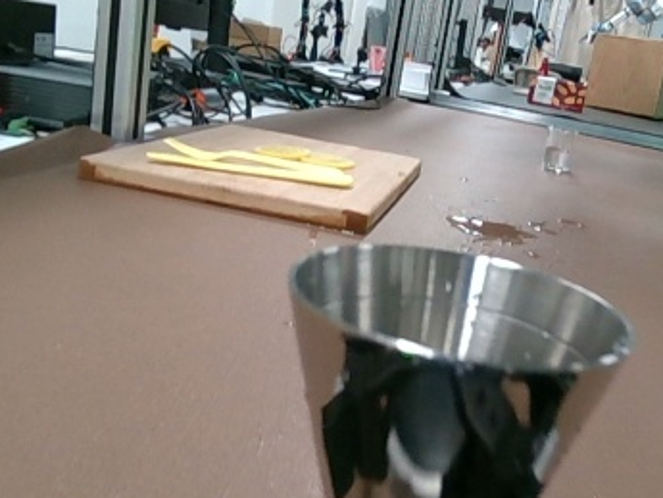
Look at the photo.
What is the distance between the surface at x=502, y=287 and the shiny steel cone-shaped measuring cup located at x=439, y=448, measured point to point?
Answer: Roughly 3.2 centimetres
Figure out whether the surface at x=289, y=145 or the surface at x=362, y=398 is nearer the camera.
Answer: The surface at x=362, y=398
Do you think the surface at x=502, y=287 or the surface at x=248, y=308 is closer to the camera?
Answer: The surface at x=502, y=287
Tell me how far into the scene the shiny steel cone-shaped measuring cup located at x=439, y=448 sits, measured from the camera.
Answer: Roughly 10.4 centimetres
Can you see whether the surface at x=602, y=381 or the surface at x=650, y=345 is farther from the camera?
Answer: The surface at x=650, y=345
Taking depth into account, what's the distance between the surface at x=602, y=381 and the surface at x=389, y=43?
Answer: Roughly 177.9 centimetres
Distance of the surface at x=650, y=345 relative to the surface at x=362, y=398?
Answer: Roughly 37.4 centimetres
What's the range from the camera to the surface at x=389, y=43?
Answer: Roughly 180.4 centimetres
